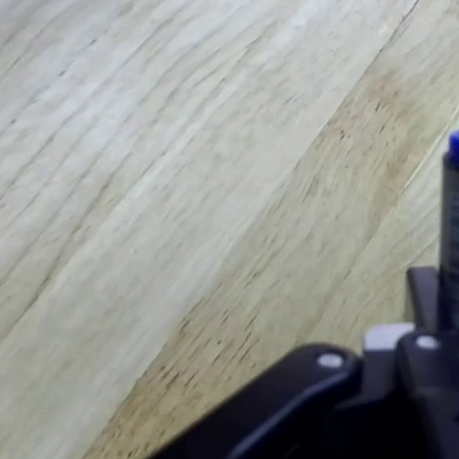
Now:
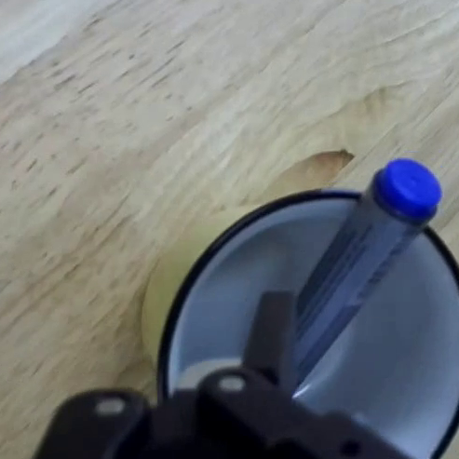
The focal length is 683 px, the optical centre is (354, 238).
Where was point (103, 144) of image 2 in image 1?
hidden
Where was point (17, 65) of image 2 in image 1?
[133, 379]
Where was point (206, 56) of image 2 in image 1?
[275, 322]
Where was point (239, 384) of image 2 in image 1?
on the gripper
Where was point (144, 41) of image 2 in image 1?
[226, 326]
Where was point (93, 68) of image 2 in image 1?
[192, 362]
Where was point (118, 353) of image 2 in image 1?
out of view
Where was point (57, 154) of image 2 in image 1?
hidden
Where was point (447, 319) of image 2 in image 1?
out of view
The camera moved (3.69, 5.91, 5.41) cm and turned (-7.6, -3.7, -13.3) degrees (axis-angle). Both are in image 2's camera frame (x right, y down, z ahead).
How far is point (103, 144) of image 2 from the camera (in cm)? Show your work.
In image 1: hidden, so can't triangulate
Depth by eye ≈ 24.6 cm
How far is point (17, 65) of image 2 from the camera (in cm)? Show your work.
In image 1: (133, 379)
Lens distortion: small
Corrected for the turn = (133, 379) rotated by (7.6, 3.7, 13.3) degrees = (168, 238)
Disparity in y = 238 − 65 = 173 px
Pixels from centre = 238 − 238 = 0 px
Depth = (focal length × move down − pixels from centre × move ahead) / disparity = (683 × 5.91 − 0 × 5.41) / 173 = (4036.53 − 0) / 173 = 4036.53 / 173 = 23.3 cm
